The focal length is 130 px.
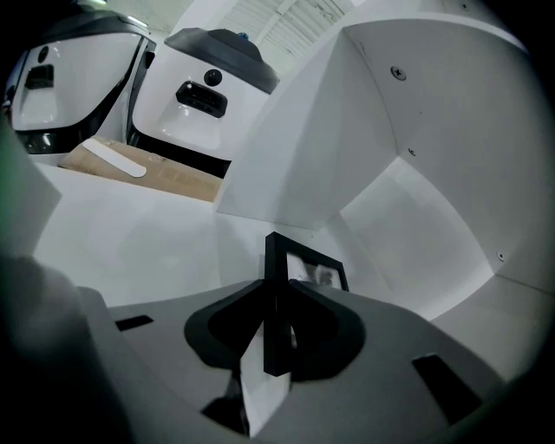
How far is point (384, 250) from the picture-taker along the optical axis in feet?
0.63

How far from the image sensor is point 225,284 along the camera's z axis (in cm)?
11.4

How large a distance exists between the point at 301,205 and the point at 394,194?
181 mm

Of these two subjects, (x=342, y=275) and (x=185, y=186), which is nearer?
(x=342, y=275)

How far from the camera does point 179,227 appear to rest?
125 mm

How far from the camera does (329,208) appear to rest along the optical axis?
0.23 meters

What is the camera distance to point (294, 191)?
0.555 ft

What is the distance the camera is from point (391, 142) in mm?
143

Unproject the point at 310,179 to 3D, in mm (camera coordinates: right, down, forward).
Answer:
(40, -51, 161)

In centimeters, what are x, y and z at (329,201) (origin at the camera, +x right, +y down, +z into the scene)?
(8.5, -2.9, 21.2)

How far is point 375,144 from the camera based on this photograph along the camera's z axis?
14.1 cm

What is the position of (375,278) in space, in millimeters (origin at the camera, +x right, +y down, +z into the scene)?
(170, 105, 188)

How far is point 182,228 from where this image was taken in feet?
0.42

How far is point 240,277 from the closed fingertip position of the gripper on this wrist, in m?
0.04

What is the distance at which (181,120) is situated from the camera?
302 millimetres

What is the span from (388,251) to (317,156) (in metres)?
0.20

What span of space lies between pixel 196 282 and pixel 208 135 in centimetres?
46.6

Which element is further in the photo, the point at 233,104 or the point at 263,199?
the point at 233,104

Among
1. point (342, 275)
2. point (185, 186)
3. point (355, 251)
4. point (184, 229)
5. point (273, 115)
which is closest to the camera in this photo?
point (273, 115)

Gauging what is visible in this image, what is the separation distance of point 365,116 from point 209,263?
0.744ft

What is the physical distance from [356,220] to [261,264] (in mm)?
202

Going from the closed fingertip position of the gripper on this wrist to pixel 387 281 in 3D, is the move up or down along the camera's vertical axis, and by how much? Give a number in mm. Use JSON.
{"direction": "down", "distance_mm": 55}

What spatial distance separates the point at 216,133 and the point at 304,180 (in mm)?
409

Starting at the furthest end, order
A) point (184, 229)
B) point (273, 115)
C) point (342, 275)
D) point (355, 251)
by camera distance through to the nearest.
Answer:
point (355, 251) > point (342, 275) > point (184, 229) > point (273, 115)

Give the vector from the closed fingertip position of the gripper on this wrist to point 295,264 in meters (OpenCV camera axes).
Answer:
(0.024, -0.008, 0.021)

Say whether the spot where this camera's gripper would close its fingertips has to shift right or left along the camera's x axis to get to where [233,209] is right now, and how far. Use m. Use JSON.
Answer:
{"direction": "left", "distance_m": 0.050}
